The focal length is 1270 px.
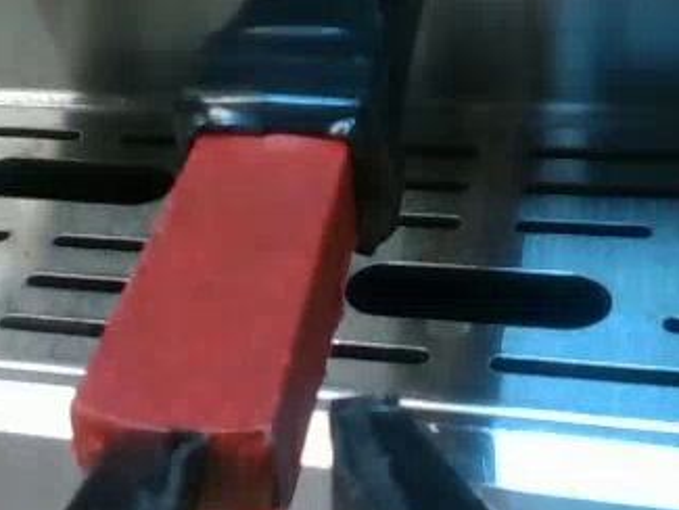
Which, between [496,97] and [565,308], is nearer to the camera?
[565,308]

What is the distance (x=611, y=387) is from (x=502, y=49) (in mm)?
111

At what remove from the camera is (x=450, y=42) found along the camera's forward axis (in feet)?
1.075

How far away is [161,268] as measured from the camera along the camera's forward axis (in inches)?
5.17

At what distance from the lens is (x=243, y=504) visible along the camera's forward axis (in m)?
0.115

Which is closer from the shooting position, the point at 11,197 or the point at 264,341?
the point at 264,341

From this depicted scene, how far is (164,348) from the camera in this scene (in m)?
0.122

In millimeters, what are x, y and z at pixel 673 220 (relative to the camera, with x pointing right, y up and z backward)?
(74, 8, -290)

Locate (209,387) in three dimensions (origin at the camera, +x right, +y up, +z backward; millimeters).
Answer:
(-12, -12, -116)

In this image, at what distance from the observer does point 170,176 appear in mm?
327

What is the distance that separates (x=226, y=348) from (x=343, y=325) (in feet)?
0.493

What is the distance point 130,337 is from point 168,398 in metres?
0.010

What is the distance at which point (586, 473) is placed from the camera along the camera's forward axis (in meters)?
0.235

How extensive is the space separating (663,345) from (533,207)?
5.5 cm

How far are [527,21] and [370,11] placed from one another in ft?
0.548

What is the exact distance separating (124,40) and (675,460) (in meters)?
0.188

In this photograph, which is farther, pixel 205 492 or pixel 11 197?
pixel 11 197

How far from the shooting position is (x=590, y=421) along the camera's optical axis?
0.790ft

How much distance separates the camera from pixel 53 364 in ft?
0.872

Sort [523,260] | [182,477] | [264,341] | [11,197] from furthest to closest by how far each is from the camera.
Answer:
[11,197] → [523,260] → [264,341] → [182,477]

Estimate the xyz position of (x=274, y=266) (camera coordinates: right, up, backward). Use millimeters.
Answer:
(-7, -1, -130)

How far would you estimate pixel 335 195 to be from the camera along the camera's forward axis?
14.0cm

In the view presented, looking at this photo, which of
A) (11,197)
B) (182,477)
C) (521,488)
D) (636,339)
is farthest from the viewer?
(11,197)
